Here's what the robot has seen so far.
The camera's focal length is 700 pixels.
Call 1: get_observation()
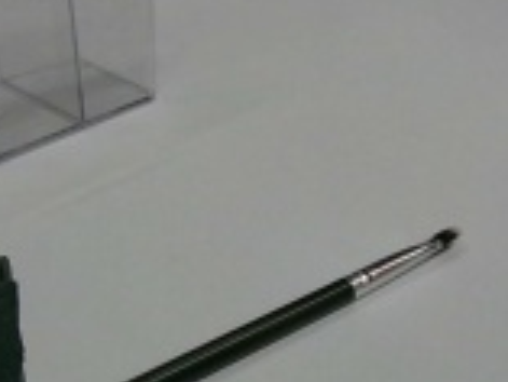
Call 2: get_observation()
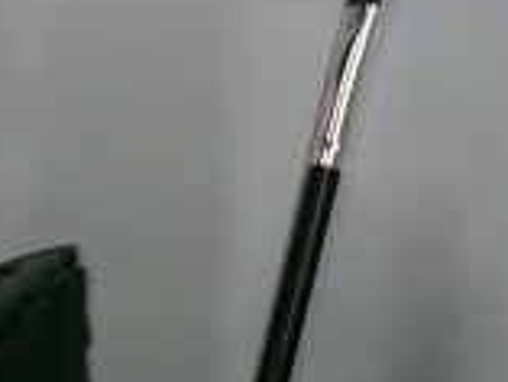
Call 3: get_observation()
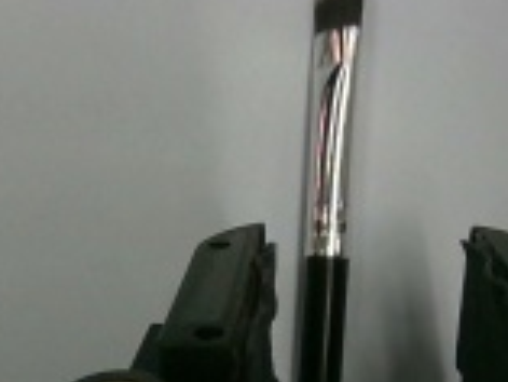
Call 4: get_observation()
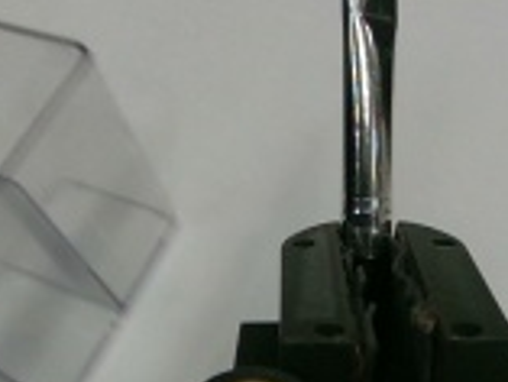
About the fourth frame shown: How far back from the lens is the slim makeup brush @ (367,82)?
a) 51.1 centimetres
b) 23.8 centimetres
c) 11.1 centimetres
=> c) 11.1 centimetres
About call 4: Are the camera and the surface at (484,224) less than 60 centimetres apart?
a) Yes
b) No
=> a) Yes
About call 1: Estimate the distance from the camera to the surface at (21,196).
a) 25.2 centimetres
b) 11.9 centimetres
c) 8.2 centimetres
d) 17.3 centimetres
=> a) 25.2 centimetres
